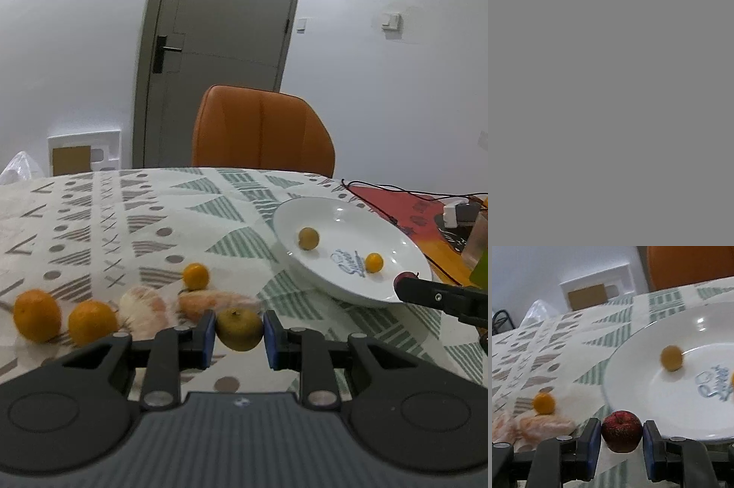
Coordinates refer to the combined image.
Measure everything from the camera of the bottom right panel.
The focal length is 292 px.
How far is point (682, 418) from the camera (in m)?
0.239
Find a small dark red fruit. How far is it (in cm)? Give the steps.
Pixel: (621, 431)
Opposite edges: (622, 410), (622, 453)
Span in pixels = 453 - 410 = 43 px
Actual span ≈ 2.0 cm
Distance from the camera = focal length * actual span / span in pixels = 292 * 2.0 / 43 = 13.6 cm
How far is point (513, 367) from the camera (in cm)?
43.2
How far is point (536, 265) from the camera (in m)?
1.741
